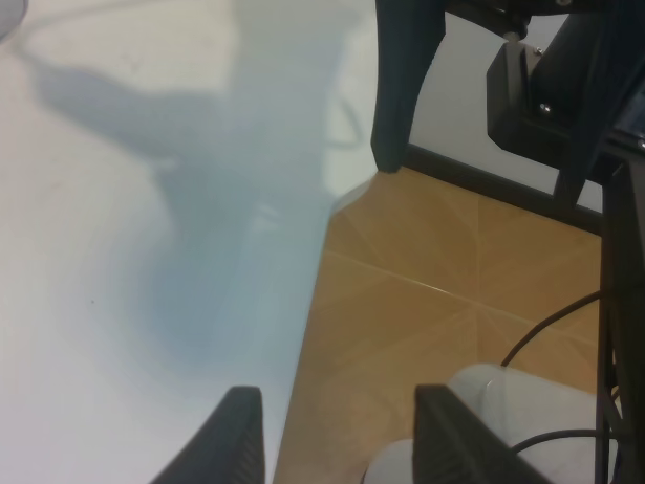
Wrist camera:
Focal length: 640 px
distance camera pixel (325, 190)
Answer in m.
0.339 meters or so.
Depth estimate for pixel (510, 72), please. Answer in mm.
Depth: 341 millimeters.
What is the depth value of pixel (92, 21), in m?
Roughly 0.357 meters.
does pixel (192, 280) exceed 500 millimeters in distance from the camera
No
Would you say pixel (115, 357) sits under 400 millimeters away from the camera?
Yes
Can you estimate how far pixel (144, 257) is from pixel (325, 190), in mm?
Close to 104 millimeters.
